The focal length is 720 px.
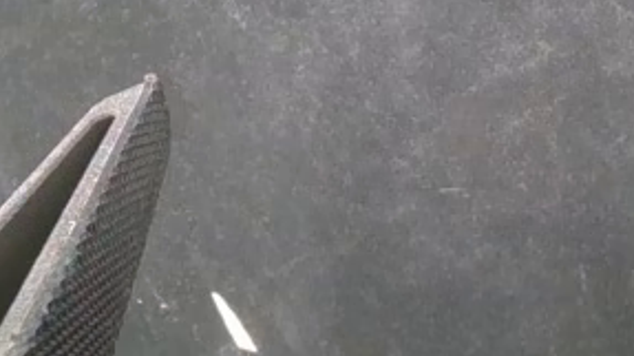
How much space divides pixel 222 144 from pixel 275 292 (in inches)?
2.01

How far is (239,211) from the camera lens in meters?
0.231

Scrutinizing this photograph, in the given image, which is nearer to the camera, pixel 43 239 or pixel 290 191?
pixel 43 239

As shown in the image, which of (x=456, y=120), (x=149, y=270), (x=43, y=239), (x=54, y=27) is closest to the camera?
(x=43, y=239)

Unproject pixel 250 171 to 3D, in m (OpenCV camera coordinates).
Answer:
(-0.021, -0.002, 0.232)

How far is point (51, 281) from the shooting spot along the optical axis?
92 mm

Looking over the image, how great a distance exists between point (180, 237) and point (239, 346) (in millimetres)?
40

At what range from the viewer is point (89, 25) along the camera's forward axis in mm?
261

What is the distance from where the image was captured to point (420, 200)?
0.212 meters

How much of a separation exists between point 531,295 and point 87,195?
134 millimetres

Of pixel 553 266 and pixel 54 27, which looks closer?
pixel 553 266

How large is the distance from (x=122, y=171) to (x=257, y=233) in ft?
0.380

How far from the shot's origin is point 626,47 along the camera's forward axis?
20.0 centimetres

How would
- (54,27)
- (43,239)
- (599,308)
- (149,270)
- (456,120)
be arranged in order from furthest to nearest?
(54,27)
(149,270)
(456,120)
(599,308)
(43,239)

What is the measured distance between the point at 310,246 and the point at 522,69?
0.273ft

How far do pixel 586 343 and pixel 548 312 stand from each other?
0.50 inches

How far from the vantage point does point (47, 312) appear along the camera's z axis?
0.291ft

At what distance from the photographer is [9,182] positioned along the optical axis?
261 mm

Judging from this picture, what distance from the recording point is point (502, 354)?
0.198 meters

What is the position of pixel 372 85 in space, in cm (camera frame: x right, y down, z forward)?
(1.8, -2.9, 22.3)

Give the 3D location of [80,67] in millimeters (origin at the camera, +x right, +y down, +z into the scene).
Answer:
(-83, -39, 259)

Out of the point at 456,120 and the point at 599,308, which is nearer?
the point at 599,308

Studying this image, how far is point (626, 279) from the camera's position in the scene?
19.0cm
